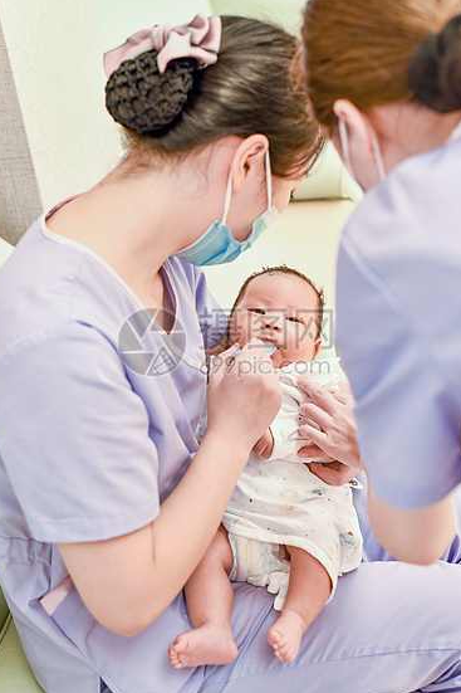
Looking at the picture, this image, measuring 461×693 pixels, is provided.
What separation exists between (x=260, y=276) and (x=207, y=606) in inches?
28.1

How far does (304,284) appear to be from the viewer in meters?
1.54

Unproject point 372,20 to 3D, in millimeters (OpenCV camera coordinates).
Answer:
(129, -296, 719)

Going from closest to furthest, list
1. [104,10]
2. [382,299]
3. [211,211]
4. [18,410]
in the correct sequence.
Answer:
[382,299] → [18,410] → [211,211] → [104,10]

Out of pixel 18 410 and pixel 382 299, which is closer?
pixel 382 299

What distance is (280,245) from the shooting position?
2.46 m

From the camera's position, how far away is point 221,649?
0.99 meters

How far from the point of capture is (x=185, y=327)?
116 centimetres

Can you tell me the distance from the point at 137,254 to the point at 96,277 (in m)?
0.09

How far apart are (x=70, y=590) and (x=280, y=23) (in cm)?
79

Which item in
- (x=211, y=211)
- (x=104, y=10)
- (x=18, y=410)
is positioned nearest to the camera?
(x=18, y=410)

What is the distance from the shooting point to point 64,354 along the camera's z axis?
0.84 m

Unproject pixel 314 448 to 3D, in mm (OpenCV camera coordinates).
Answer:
(134, 162, 1258)

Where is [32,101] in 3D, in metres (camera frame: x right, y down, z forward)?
(-0.40, -0.49, 1.58)

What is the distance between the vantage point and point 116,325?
0.93m

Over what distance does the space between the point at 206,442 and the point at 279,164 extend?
0.37 meters

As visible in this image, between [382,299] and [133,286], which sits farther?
[133,286]

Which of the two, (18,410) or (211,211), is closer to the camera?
(18,410)

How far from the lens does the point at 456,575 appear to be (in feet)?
3.60

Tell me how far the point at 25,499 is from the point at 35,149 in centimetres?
94

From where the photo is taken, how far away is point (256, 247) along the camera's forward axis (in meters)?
2.44

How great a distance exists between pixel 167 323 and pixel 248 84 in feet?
1.17

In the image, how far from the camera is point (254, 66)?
3.15 ft
